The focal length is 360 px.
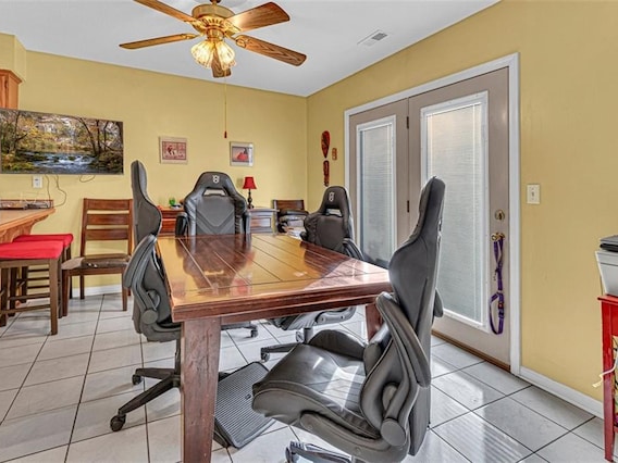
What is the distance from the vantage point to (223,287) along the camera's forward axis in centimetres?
136

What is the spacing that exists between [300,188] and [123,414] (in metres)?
3.89

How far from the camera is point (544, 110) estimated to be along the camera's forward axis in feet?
7.31

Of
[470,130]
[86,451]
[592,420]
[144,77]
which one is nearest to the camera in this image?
[86,451]

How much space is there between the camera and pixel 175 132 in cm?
438

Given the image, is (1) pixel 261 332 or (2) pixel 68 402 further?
(1) pixel 261 332

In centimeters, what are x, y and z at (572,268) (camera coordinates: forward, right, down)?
(211, 154, 22)

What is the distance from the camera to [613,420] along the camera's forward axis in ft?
5.38

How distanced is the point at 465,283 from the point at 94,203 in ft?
12.4

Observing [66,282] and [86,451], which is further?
[66,282]

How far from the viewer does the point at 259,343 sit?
2816mm

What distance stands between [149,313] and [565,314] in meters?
2.32

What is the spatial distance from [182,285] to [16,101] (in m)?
3.64

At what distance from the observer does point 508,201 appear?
245 cm

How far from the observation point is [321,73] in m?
4.14

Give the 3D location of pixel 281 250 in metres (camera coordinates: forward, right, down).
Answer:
(2.29, -0.18, 0.12)

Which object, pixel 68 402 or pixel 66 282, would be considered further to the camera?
pixel 66 282

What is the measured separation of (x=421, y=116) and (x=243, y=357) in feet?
8.04

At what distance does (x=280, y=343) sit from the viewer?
9.23 ft

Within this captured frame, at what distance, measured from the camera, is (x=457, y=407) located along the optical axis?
6.58 feet

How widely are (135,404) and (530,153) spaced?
2726mm

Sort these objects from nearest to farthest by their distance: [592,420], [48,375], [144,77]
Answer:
[592,420] → [48,375] → [144,77]

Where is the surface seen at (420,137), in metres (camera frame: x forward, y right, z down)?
(3.14, 0.97, -0.82)
